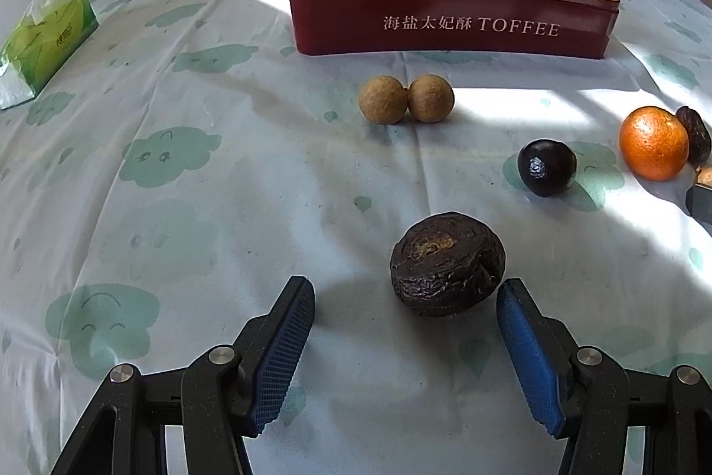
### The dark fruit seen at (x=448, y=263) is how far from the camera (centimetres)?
~10.3 centimetres

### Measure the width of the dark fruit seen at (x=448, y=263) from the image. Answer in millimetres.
~37 millimetres

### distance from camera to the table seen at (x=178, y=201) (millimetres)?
~147 millimetres

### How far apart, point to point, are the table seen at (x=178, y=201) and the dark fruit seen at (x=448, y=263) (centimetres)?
~12.8 centimetres

